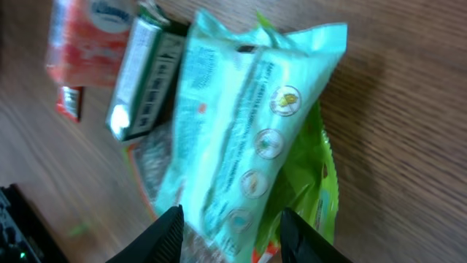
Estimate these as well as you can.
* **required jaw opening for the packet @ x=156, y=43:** 3.8cm
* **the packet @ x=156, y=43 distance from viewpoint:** 14.9cm
